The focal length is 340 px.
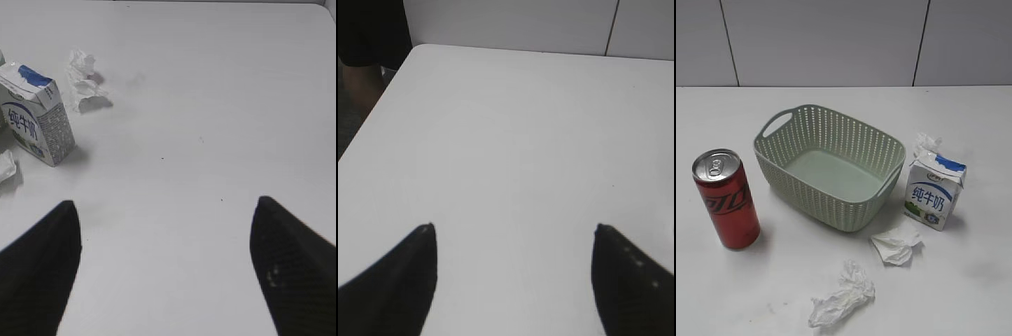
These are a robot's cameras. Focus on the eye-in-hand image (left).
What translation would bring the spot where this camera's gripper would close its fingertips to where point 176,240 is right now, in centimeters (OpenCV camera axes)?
(0.9, 5.2, 22.8)

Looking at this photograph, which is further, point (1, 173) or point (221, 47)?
point (221, 47)

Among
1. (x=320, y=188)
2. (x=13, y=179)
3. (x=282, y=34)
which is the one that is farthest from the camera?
(x=282, y=34)

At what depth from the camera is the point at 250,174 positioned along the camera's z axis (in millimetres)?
388

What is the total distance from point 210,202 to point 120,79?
0.244 m

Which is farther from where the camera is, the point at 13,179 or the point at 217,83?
the point at 217,83

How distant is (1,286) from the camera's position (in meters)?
0.071

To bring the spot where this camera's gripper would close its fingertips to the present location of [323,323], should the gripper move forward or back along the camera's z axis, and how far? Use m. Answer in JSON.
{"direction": "back", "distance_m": 0.046}

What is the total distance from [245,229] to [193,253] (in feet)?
0.191

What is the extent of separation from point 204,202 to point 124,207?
8.8cm

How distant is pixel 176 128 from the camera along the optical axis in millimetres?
439

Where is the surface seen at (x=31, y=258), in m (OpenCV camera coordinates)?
(-0.032, 0.021, 0.082)

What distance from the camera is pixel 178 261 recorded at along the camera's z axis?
33.7cm

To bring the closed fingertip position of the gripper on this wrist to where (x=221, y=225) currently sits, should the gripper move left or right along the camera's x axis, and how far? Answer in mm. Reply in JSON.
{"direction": "right", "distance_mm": 55}

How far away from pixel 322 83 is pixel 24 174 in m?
0.409

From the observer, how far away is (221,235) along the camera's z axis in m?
0.348

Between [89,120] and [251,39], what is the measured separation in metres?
0.291

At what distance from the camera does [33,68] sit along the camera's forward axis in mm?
528

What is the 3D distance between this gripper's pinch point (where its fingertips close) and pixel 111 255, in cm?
24.2

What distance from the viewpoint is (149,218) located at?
0.367 meters

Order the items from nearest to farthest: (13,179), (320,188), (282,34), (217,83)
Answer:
1. (320,188)
2. (13,179)
3. (217,83)
4. (282,34)

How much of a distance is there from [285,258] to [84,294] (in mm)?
273

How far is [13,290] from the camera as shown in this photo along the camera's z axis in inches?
2.75

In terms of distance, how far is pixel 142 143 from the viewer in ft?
1.408

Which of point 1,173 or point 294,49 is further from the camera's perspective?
point 294,49

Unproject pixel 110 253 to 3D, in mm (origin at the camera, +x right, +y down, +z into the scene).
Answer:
(-58, 86, 349)

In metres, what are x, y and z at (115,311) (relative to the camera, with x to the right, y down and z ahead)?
(-0.047, 0.129, 0.317)
